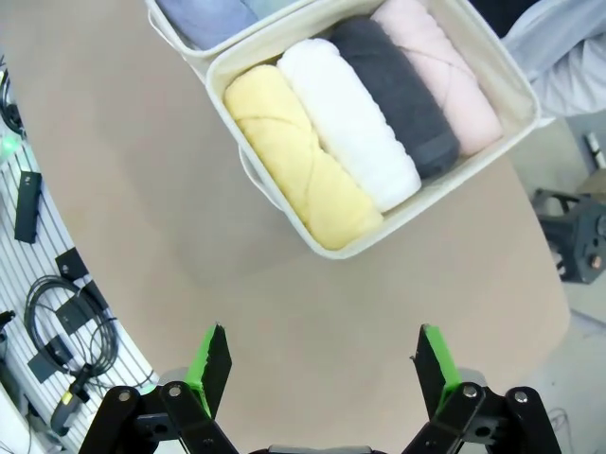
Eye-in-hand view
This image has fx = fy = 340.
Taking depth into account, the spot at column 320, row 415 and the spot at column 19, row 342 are 70 centimetres apart.
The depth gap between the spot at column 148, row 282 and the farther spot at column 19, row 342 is 14 centimetres.
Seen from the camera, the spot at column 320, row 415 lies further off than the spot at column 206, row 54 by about 18 centimetres.
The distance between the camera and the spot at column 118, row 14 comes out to 40 centimetres.
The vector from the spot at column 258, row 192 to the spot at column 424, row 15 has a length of 30 centimetres.
